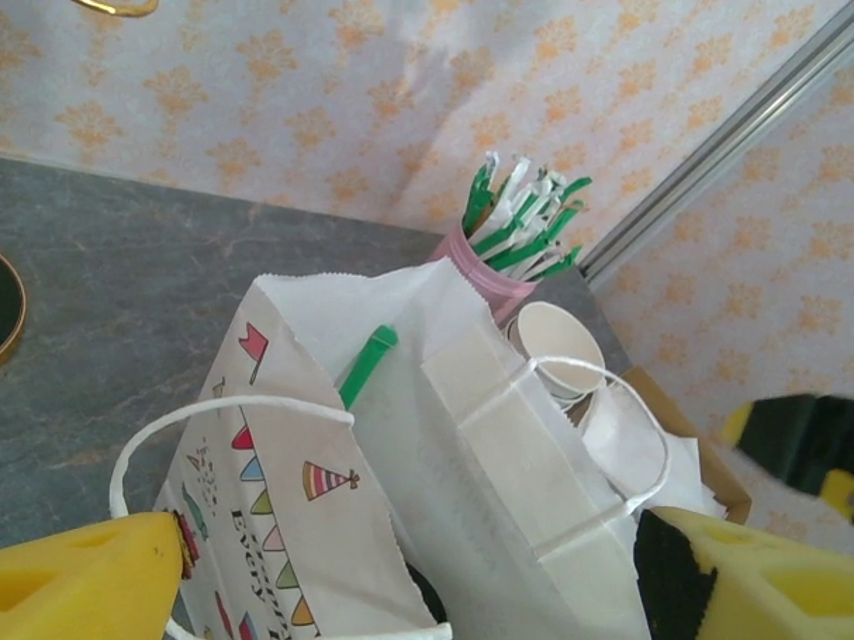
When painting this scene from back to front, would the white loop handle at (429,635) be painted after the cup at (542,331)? yes
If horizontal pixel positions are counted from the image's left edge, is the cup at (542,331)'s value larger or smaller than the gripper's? larger
